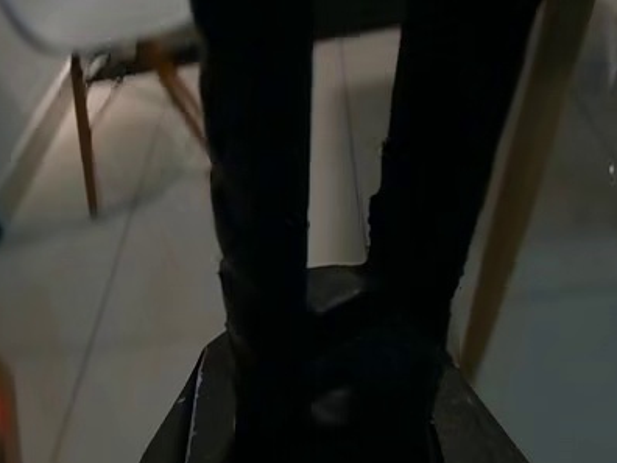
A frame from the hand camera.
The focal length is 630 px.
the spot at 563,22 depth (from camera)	56.1 centimeters
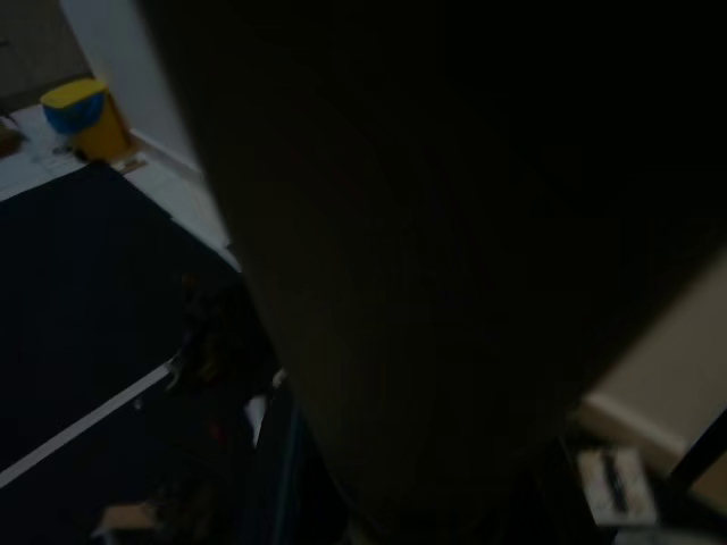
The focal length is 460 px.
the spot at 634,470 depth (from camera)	75.1 centimeters
